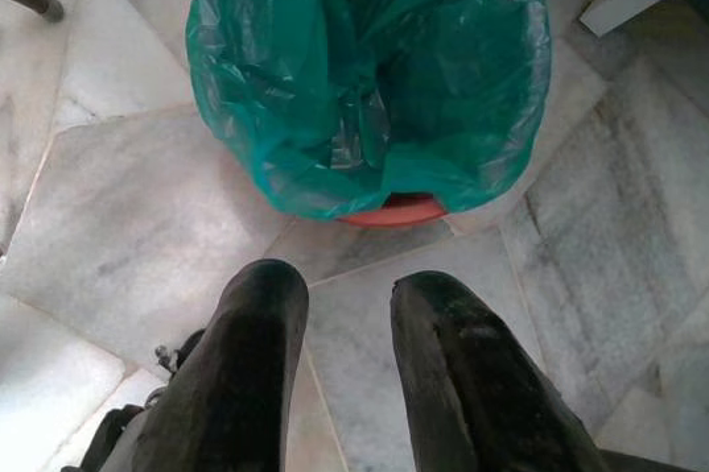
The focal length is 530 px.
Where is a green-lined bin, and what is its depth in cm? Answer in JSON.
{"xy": [367, 75], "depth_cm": 59.8}
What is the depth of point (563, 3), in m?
0.687
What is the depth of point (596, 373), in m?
0.697
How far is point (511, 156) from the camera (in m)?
0.405
